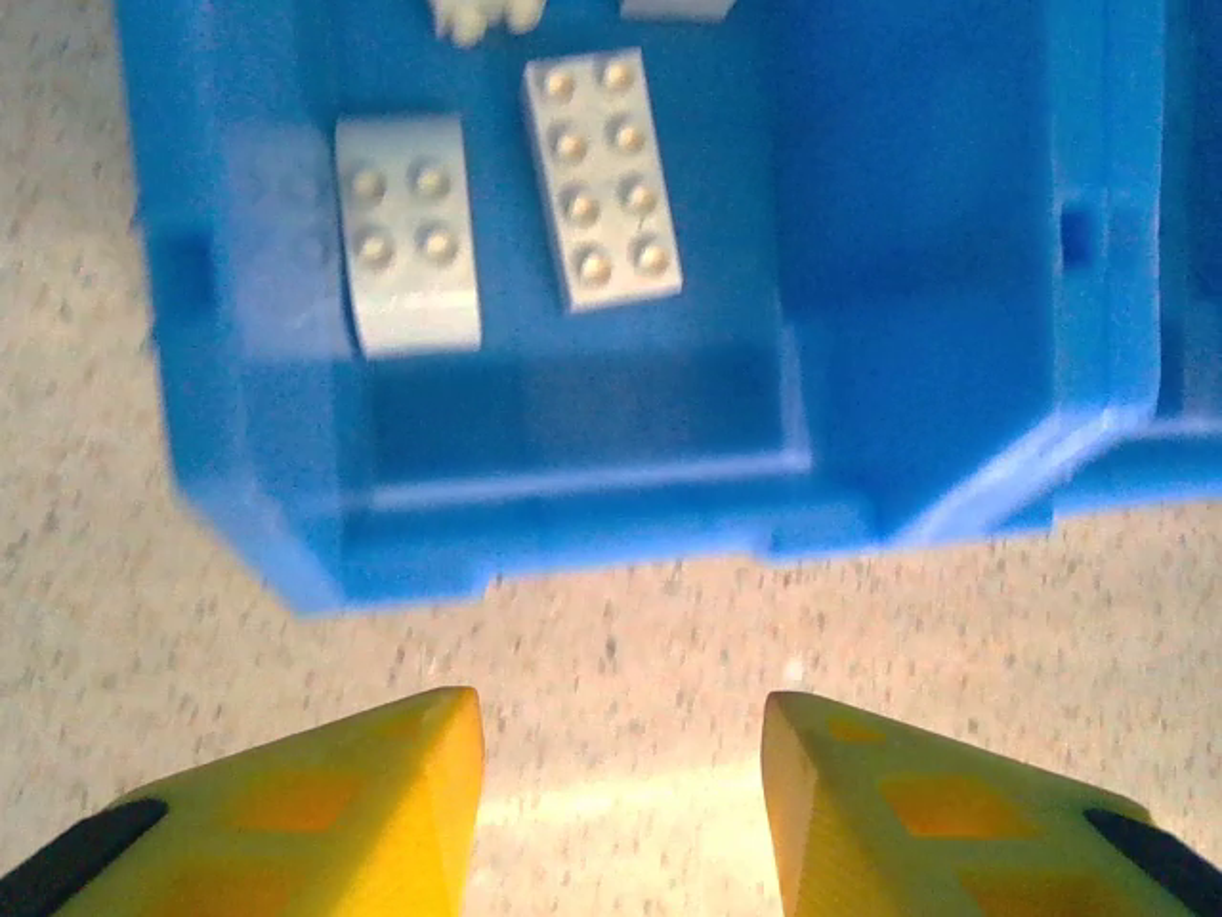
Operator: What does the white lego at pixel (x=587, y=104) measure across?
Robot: 3.4 centimeters
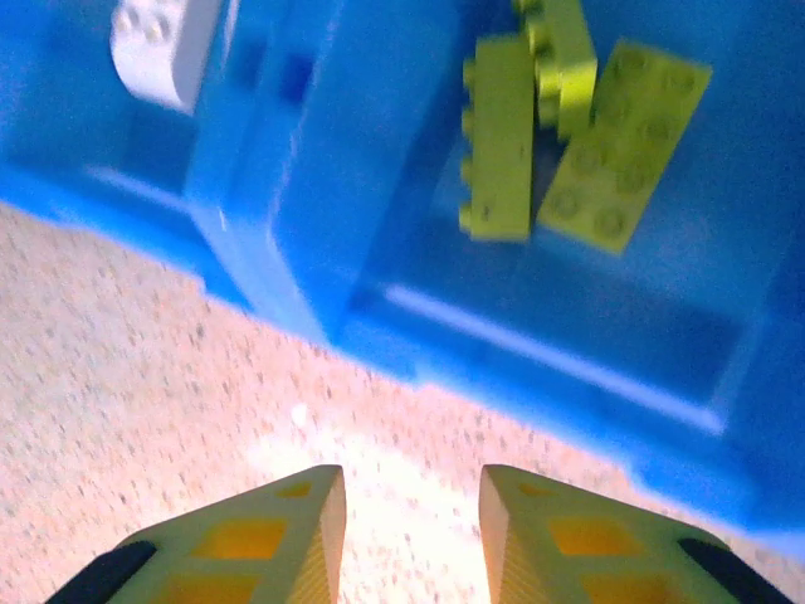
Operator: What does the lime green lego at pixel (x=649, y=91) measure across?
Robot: 2.7 centimeters
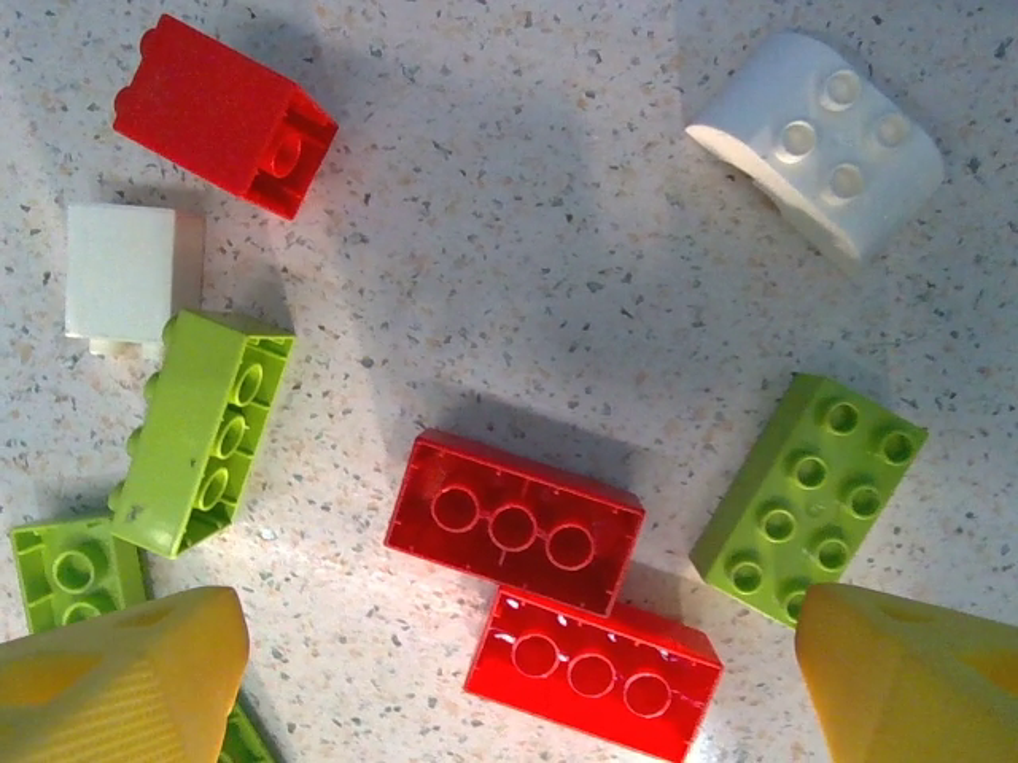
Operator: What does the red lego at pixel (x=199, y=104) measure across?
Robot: 3.1 centimeters
